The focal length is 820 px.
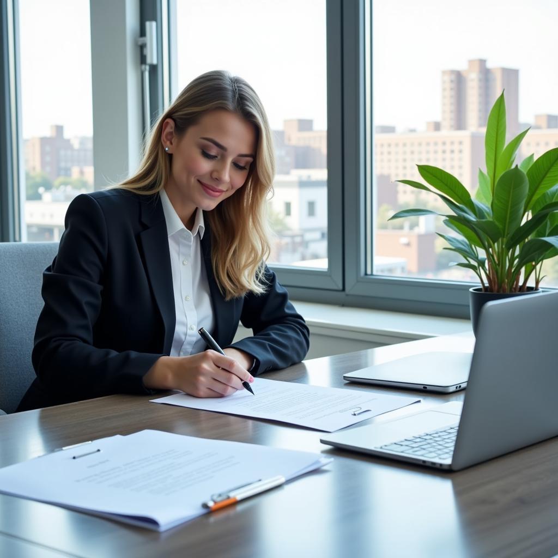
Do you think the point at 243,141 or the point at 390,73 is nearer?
the point at 243,141

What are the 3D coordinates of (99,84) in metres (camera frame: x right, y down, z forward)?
(-0.74, -0.80, 3.40)

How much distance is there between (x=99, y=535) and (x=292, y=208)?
2.25 m

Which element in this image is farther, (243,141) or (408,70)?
(408,70)

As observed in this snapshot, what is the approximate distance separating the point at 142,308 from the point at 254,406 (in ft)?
1.68

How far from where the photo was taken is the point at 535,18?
2.27 meters

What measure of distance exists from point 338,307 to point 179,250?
1.03 metres

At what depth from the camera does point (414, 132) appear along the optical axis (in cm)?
259

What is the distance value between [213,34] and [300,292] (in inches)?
42.4

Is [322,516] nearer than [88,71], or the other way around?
[322,516]

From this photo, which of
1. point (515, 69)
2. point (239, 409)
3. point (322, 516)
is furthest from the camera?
point (515, 69)

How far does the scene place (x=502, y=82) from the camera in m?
2.34

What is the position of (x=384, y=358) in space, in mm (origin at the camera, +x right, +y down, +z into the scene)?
(227, 170, 1760)

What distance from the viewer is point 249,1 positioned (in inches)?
120

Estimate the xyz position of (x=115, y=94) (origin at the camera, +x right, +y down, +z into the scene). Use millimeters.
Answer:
(-667, -751, 3344)

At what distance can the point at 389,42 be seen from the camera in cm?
263

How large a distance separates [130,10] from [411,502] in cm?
284

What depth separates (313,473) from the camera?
38.8 inches

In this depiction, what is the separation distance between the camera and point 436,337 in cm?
198

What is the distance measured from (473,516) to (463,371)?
29.2 inches

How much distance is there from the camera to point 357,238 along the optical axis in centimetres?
274

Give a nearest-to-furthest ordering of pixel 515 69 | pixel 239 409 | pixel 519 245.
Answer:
1. pixel 239 409
2. pixel 519 245
3. pixel 515 69

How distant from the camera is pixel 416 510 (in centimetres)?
85
